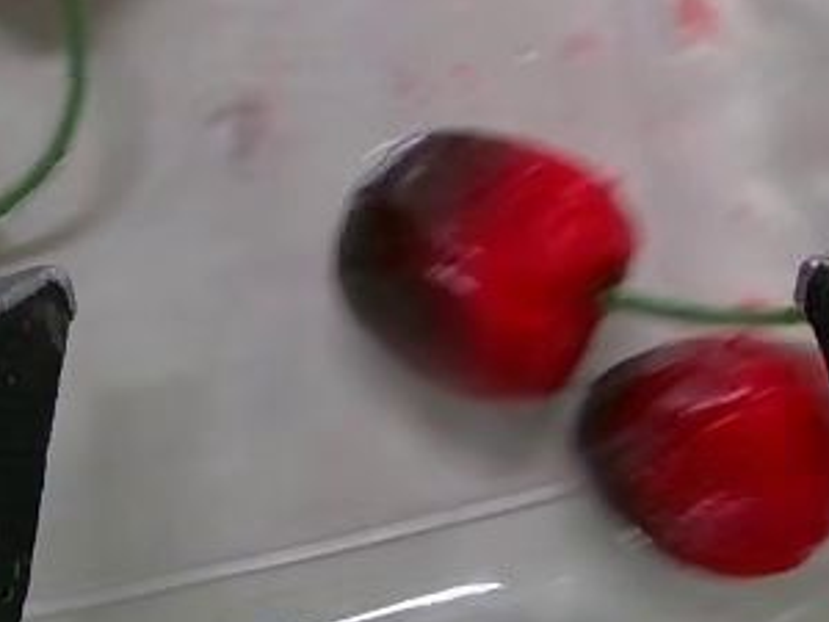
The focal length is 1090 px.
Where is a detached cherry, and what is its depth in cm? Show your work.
Pixel: (714, 443)
Edge pixels: (680, 343), (758, 576)
Size in the image = sqrt((758 - 680)^2 + (576 - 343)^2) = 246 px
Actual size ≈ 2.7 cm
Depth = focal length * actual size / size in the image = 1090 * 2.7 / 246 = 12.0 cm
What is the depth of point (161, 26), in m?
0.13
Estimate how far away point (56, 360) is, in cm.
10.1
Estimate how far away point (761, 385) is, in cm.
11.8
